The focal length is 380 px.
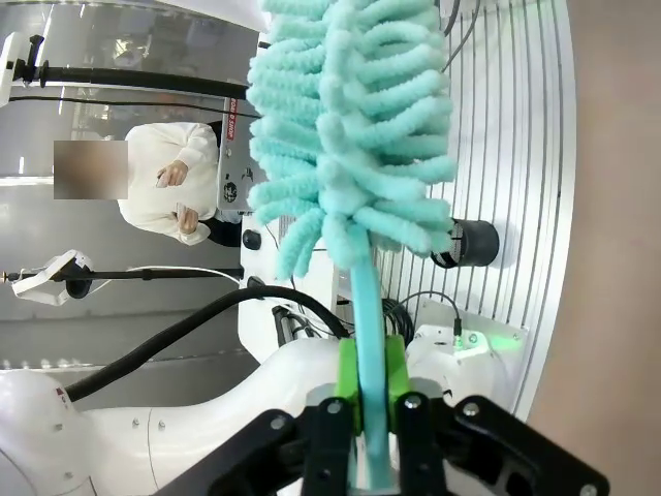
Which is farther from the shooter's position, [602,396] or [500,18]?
[500,18]

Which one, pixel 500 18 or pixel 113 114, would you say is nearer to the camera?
pixel 500 18

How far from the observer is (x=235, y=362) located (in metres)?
2.644

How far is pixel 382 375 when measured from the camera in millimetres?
123

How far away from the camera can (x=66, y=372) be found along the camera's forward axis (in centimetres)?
212.9

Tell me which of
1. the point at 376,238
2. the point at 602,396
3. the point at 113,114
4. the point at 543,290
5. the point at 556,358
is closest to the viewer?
the point at 376,238

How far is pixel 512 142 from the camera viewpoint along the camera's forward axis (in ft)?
1.729

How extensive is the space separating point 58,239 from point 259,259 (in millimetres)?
1500

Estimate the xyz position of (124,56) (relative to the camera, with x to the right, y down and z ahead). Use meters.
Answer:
(-1.268, -1.290, 1.932)

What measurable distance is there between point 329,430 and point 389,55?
0.115 meters

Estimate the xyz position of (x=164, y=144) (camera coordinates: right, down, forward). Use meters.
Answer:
(-0.612, -0.442, 1.329)

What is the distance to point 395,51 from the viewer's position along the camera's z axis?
10.8cm

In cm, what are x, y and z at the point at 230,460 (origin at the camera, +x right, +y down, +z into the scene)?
(-2.4, 5.3, 8.6)

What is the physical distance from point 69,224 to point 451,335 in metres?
2.212

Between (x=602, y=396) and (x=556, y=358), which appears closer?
(x=602, y=396)

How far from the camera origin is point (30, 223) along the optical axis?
179.2cm

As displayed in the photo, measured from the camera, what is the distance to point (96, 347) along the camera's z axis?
2210 millimetres

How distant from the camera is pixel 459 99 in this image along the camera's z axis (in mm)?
619

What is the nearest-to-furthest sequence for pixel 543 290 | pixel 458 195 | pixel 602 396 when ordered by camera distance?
1. pixel 602 396
2. pixel 543 290
3. pixel 458 195

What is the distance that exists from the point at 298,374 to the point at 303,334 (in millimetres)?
568

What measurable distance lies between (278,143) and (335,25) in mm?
44

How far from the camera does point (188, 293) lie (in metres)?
2.440

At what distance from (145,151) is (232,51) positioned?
1.368m
